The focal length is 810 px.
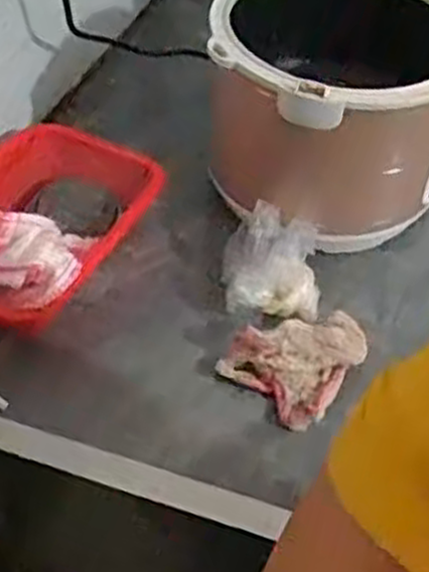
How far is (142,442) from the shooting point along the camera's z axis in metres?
0.60

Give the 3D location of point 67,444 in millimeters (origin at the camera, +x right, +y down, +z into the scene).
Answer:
(-103, 111, 601)

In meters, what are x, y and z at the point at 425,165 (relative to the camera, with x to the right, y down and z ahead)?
(0.212, -0.121, 0.789)

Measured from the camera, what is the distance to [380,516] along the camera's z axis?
326mm

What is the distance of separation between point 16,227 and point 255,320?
8.02 inches

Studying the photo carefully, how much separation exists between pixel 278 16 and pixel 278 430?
1.307 ft

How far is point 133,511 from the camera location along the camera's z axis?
591 mm

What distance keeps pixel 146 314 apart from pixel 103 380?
74 millimetres

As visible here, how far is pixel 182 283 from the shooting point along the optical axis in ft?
2.35

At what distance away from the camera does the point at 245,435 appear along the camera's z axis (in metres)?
0.61

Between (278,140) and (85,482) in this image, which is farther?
(278,140)

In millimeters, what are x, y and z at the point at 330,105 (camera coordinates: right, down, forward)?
(88, -138, 600)

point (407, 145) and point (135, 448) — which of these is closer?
point (135, 448)

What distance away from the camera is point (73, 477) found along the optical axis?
23.46 inches

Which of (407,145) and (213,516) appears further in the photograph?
(407,145)

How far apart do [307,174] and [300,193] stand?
0.088 feet

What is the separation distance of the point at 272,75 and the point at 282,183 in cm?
23.5

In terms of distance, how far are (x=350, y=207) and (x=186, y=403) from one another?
0.32m

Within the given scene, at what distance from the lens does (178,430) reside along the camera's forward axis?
2.018ft

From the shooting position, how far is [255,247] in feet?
2.18

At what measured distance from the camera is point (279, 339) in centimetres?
62.1

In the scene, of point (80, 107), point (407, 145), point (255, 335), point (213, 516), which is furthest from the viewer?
point (80, 107)

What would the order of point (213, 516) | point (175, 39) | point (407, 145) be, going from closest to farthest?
point (213, 516), point (407, 145), point (175, 39)
